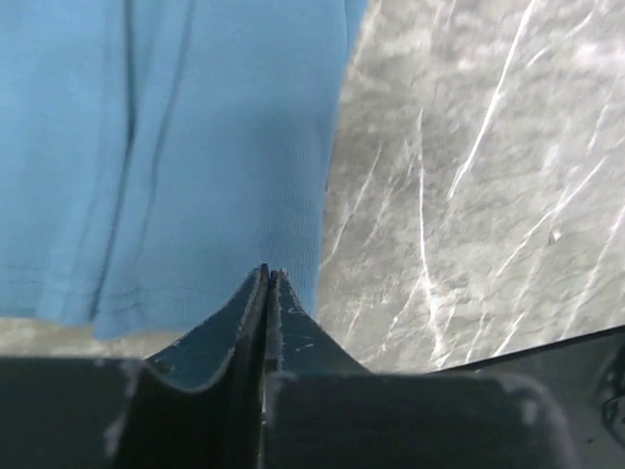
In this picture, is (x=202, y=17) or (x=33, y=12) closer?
(x=33, y=12)

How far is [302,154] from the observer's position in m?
0.208

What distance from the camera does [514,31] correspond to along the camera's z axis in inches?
9.32

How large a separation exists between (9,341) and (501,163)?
247 mm

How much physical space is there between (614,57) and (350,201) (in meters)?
0.171

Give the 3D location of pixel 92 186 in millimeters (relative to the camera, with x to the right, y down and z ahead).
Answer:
(-87, -19, 185)

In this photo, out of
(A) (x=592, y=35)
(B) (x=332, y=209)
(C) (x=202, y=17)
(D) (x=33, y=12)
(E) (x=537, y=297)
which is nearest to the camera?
(D) (x=33, y=12)

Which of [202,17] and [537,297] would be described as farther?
[537,297]

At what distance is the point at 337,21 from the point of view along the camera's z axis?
19.9 cm

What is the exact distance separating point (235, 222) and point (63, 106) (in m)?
0.080

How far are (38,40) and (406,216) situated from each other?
0.578 feet

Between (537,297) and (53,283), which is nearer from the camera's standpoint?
(53,283)

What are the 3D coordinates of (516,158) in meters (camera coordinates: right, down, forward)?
(0.108, -0.041, 0.260)

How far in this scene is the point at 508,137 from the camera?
254mm

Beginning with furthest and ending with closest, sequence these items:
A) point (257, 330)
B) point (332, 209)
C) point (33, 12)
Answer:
point (332, 209)
point (33, 12)
point (257, 330)

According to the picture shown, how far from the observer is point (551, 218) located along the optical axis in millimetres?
283

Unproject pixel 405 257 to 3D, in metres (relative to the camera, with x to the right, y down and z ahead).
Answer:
(0.048, 0.012, 0.252)

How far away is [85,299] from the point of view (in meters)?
0.196

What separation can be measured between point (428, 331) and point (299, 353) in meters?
0.203

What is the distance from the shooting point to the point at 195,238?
0.666 ft

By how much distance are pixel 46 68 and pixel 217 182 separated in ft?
0.249

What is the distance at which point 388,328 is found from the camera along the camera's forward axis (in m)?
0.262

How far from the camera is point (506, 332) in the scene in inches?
11.69
